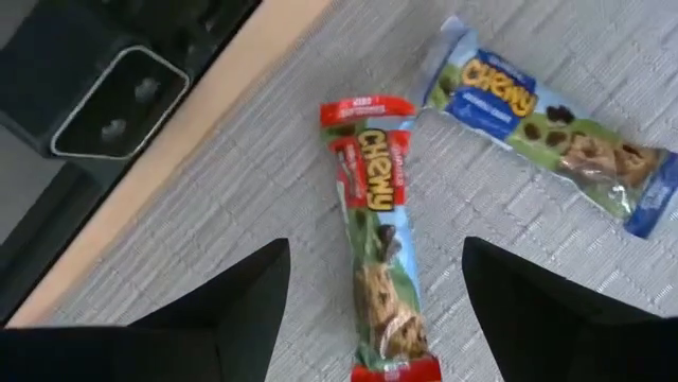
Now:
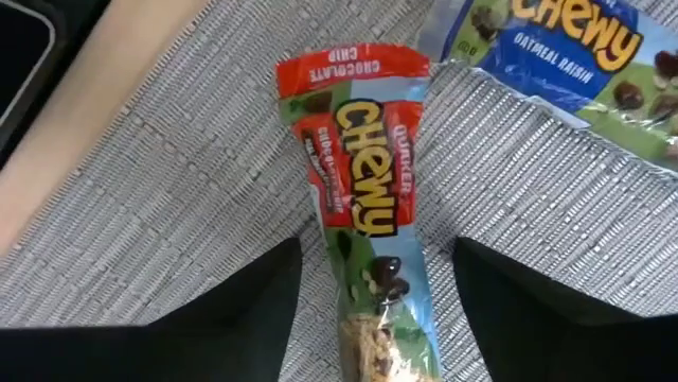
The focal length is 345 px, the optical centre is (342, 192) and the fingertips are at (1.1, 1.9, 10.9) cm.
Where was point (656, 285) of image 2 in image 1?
[569, 259]
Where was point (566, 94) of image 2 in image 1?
[497, 129]
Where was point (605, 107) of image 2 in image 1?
[520, 138]
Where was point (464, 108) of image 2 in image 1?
[436, 137]
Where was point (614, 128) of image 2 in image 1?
[528, 151]
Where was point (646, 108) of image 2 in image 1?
[543, 139]
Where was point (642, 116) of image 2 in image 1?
[542, 143]
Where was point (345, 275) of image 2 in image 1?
[361, 238]
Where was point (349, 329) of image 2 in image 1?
[362, 275]
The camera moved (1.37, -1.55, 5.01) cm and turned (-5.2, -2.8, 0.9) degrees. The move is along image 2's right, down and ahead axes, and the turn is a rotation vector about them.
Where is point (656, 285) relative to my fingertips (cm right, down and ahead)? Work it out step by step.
Match in image 1: (569, 259)
Lens distortion: small
With the camera's turn undone = (569, 259) rotated by (5.2, 2.8, -0.9) degrees = (592, 225)
Shift in x = 592 - 656 = -64 px
Pixels from centre = 592 - 342 = 250 px
Depth = (focal length * move right - pixels from centre * move ahead) / shift = (345 * 1.37 - 250 * 5.01) / (-64) = (472.65 - 1252.5) / (-64) = -779.85 / (-64) = 12.2 cm
Right of the camera ~ 11.3 cm
Down from the camera ~ 3.3 cm
From the fingertips = (right, down, depth) - fingertips = (11.3, 3.3, 12.2) - (1.1, 1.9, 10.9) = (10.2, 1.4, 1.3) cm
Would closing now pinch that exact spot? no
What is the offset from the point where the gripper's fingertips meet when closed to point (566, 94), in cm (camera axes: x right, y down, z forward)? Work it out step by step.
Match in image 1: (497, 129)
Lens distortion: small
With the camera's turn undone = (497, 129) rotated by (5.2, 2.8, -0.9) degrees = (520, 91)
Shift in x = 520 - 566 = -46 px
Pixels from centre = 520 - 342 = 178 px
Depth = (focal length * move right - pixels from centre * move ahead) / shift = (345 * 1.37 - 178 * 5.01) / (-46) = (472.65 - 891.78) / (-46) = -419.13 / (-46) = 9.1 cm
Right of the camera = (x - centre x) * depth / focal length = (566 - 342) * 9.1 / 345 = 5.9 cm
Down from the camera = (y - centre y) * depth / focal length = (94 - 192) * 9.1 / 345 = -2.6 cm
From the fingertips = (right, down, depth) - fingertips = (5.9, -2.6, 9.1) - (1.1, 1.9, 10.9) = (4.8, -4.5, -1.8) cm
Would closing now pinch that exact spot? no
